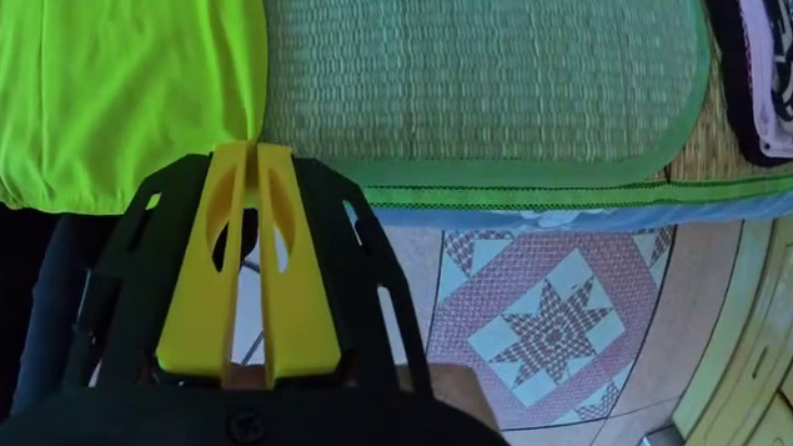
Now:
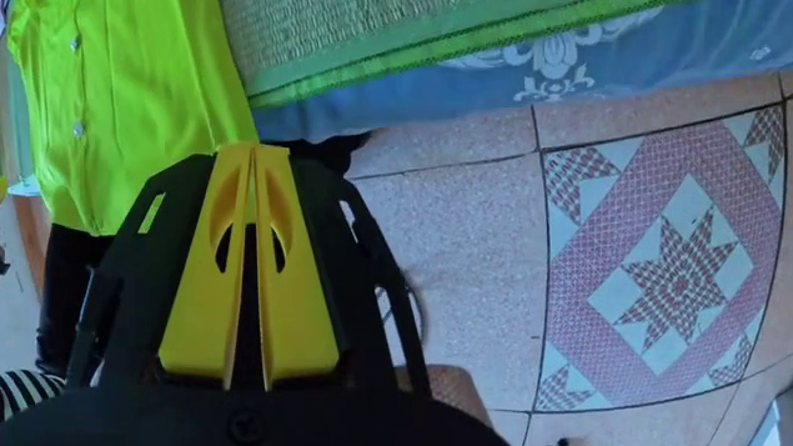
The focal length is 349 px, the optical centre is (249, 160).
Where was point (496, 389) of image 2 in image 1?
hidden
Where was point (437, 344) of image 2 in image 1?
hidden
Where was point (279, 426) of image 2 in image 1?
on the gripper
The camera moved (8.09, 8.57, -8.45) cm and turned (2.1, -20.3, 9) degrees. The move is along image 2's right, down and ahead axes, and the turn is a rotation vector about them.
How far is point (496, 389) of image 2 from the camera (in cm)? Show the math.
Match in image 1: hidden, so can't triangulate
Depth by eye ≈ 88.1 cm
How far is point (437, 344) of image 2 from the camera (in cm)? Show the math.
Match in image 1: hidden, so can't triangulate
Depth by eye ≈ 100.8 cm
